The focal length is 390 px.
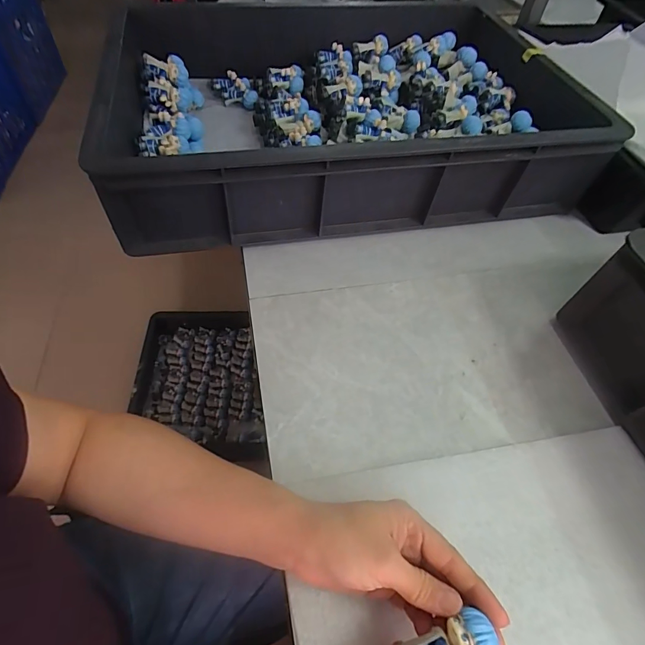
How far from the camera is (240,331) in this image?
4.011 feet

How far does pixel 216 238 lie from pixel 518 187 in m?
0.372

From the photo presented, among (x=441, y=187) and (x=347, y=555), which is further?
(x=441, y=187)

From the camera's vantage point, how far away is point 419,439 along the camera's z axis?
0.348 metres

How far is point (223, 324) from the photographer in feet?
4.007

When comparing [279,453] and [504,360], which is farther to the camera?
[504,360]

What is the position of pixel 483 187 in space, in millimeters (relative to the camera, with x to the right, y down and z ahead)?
(194, -164, 471)

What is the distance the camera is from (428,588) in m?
0.244

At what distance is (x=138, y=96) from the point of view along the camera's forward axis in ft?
1.694

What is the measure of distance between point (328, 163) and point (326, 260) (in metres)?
0.115

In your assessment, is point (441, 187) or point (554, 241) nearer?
point (441, 187)

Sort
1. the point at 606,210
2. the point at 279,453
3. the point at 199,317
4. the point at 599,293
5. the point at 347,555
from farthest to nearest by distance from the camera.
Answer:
the point at 199,317 → the point at 606,210 → the point at 599,293 → the point at 279,453 → the point at 347,555

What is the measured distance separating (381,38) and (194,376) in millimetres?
928

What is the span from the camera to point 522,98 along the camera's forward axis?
577 millimetres

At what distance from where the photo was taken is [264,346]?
0.387 meters

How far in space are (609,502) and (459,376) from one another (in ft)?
0.483

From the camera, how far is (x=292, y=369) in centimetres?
37.6

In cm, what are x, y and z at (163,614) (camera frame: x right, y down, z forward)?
(-16.5, 29.9, 40.2)

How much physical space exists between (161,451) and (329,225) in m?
0.309

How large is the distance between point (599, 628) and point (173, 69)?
0.728m

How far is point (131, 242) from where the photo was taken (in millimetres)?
411

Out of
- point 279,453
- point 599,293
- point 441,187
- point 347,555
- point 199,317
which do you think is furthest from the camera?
point 199,317

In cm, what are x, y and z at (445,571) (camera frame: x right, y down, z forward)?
(7.6, 15.4, 25.0)
